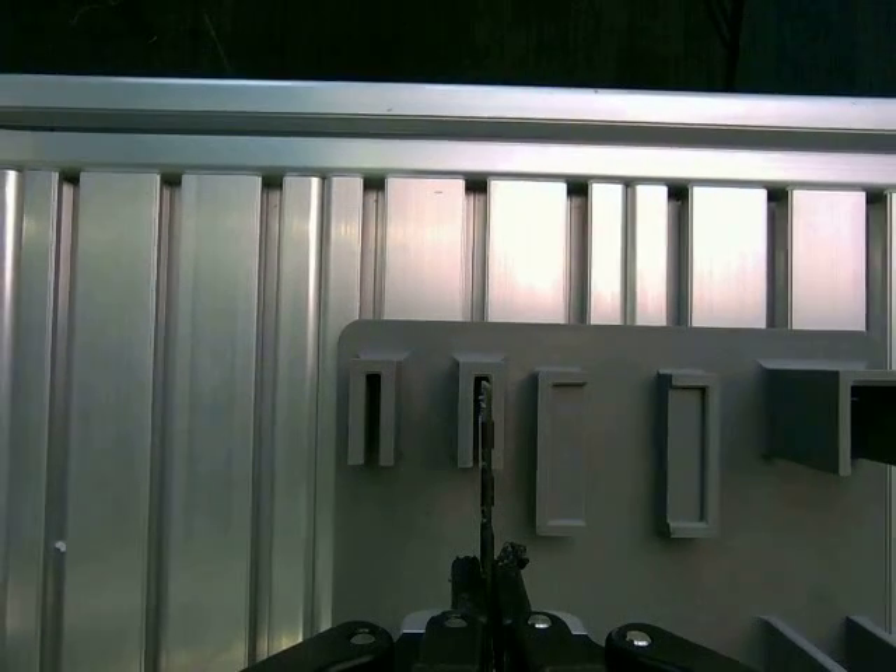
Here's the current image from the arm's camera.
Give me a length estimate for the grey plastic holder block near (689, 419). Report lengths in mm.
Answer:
58
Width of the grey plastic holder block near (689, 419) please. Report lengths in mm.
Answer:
20
